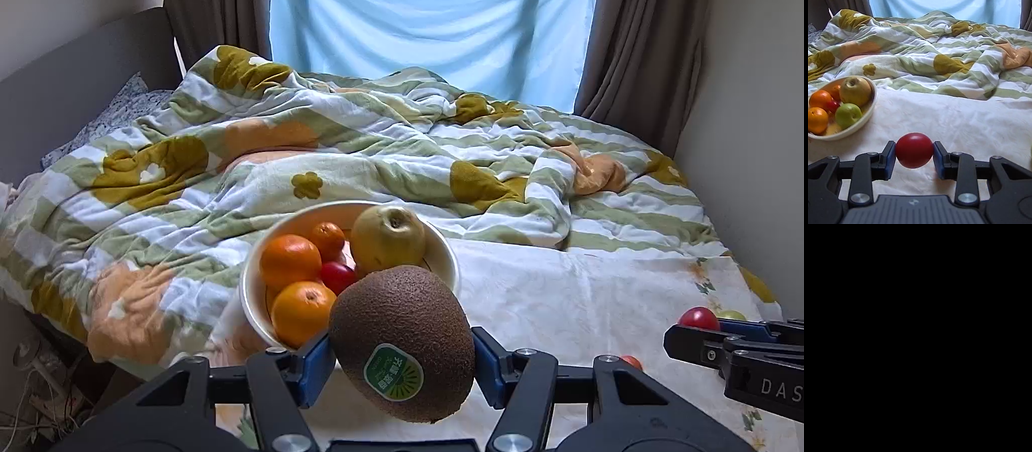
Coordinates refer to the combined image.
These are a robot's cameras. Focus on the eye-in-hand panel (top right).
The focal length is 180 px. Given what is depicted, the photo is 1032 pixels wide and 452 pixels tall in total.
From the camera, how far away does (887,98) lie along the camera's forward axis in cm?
41.5

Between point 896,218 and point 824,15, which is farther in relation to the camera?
point 824,15

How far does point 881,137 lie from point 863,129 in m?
0.046

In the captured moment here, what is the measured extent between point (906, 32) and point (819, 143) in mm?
793

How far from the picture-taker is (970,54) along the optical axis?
0.820 metres

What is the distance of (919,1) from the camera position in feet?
4.383

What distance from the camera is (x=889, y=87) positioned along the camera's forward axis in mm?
742

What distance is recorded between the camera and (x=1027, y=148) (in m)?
0.281

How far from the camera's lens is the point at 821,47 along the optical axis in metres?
0.996

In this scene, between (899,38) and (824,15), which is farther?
(824,15)

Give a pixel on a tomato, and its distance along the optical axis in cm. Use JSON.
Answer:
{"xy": [914, 150], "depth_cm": 13.2}

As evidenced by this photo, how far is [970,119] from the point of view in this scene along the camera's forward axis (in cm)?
34.3

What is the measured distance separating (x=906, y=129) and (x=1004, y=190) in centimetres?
29.4

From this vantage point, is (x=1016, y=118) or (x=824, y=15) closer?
(x=1016, y=118)

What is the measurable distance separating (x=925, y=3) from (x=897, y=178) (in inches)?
57.71

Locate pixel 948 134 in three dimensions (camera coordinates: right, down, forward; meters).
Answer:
(0.052, 0.040, 0.326)

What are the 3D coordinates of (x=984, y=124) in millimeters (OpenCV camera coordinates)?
(123, 26, 330)

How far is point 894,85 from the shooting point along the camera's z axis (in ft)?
2.436

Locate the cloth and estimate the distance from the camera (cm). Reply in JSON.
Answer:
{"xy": [972, 118], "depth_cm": 34.4}
